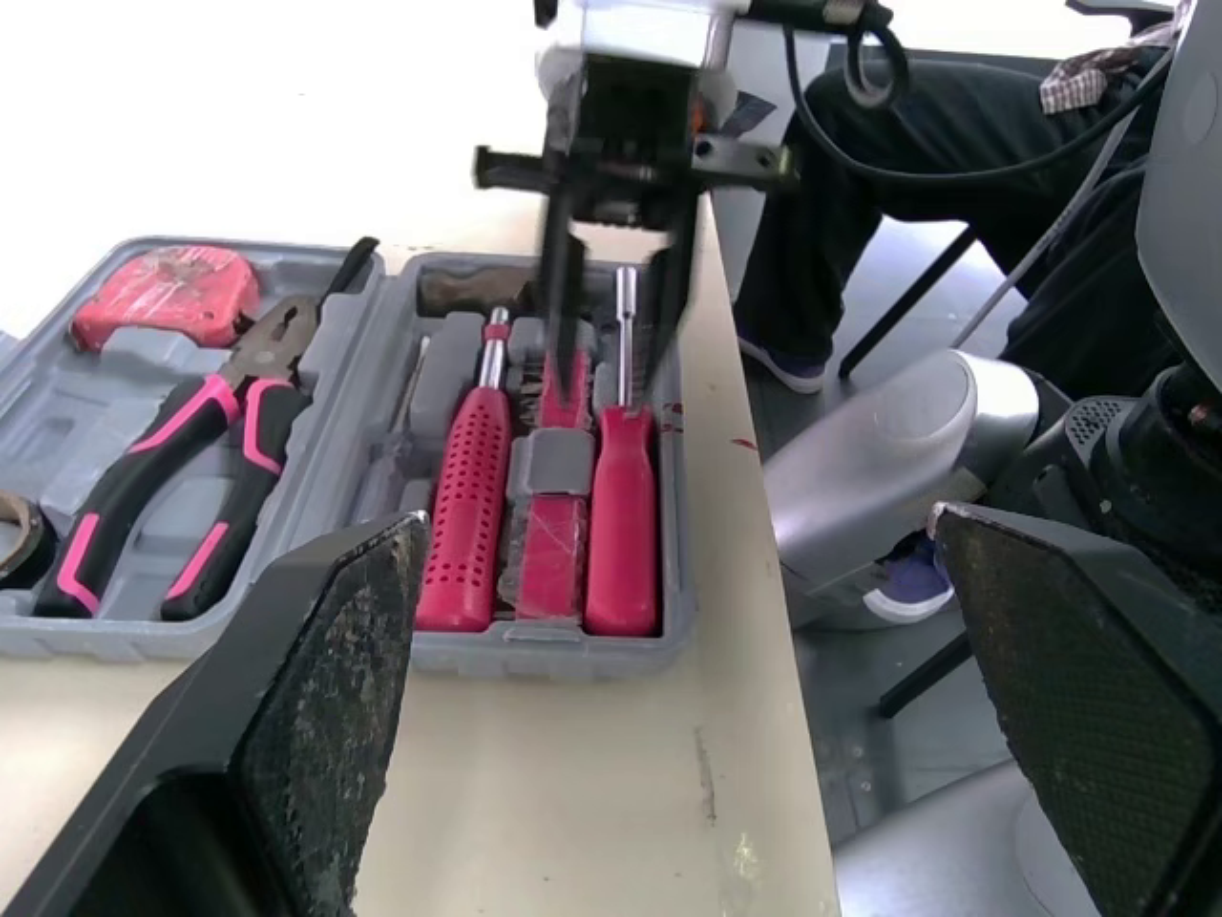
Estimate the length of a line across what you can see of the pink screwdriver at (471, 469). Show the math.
Real span ≈ 2.0 cm
Edges: (444, 467), (505, 473)
Span in the image = sqrt((505 - 444)^2 + (473 - 467)^2) = 61 px
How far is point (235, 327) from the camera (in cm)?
30.1
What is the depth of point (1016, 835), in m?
0.28
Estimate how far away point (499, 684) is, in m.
0.21
